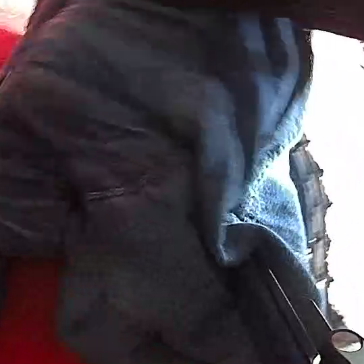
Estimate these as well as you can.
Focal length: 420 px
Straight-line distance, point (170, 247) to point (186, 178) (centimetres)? 1.7 centimetres
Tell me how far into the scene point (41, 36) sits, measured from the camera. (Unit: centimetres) 8.3 centimetres
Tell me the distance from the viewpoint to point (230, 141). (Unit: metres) 0.093 metres
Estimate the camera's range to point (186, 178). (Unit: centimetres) 9.2 centimetres
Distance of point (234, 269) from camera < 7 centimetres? no
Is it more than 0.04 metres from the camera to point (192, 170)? yes
